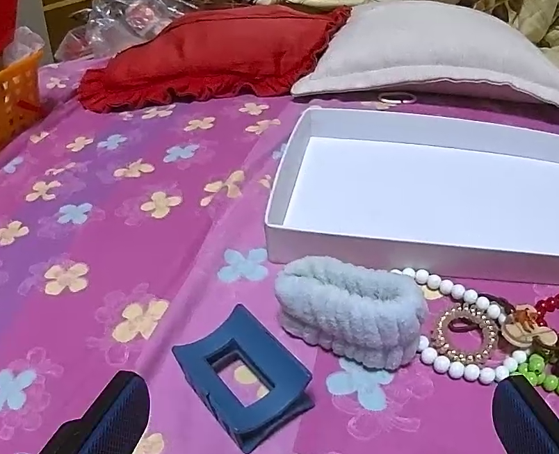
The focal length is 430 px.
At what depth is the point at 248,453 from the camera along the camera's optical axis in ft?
0.634

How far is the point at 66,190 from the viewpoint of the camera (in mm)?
416

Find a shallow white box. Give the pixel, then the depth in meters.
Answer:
[472,266], 0.268 meters

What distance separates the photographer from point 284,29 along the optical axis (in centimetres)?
59.6

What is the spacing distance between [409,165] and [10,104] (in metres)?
0.518

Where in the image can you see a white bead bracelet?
(458, 363)

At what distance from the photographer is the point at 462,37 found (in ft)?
1.672

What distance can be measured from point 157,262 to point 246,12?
49.3cm

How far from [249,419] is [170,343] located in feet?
0.275

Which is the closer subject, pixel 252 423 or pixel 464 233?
pixel 252 423

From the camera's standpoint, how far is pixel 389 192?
0.367 meters

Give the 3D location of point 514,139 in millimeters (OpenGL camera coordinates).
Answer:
(251, 101, -410)

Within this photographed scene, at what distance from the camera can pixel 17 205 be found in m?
0.403

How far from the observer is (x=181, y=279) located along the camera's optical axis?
0.968 ft

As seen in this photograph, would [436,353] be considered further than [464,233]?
No

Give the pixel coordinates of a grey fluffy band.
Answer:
(350, 315)

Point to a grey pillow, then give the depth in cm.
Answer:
(437, 51), 50.6 cm

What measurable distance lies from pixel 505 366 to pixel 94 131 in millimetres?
540

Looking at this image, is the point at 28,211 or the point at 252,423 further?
the point at 28,211

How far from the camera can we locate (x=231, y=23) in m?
0.610

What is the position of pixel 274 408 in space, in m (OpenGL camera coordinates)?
(-0.004, -0.086, -0.191)
